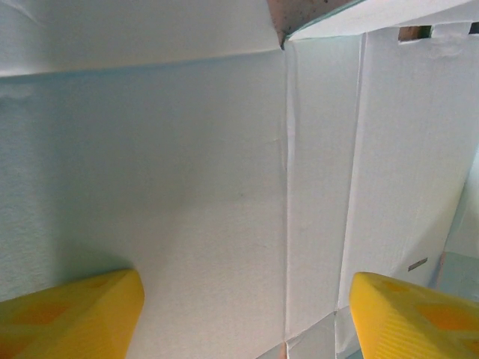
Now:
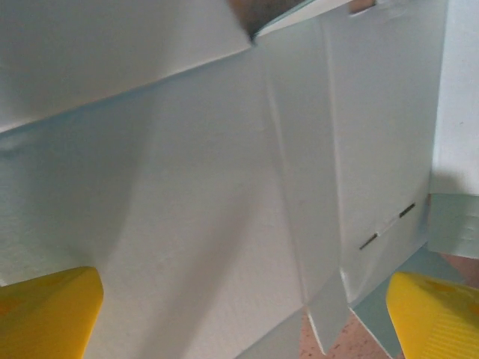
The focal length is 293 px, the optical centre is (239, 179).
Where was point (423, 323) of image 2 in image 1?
on the gripper
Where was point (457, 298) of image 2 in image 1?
on the gripper
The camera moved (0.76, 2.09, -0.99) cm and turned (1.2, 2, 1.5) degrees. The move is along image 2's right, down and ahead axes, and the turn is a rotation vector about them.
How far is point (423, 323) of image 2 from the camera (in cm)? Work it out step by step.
In image 1: it moves with the camera, so can't triangulate
Depth by eye ≈ 7.5 cm
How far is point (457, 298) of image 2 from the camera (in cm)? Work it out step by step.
In image 1: it moves with the camera, so can't triangulate
Depth by eye ≈ 7.0 cm
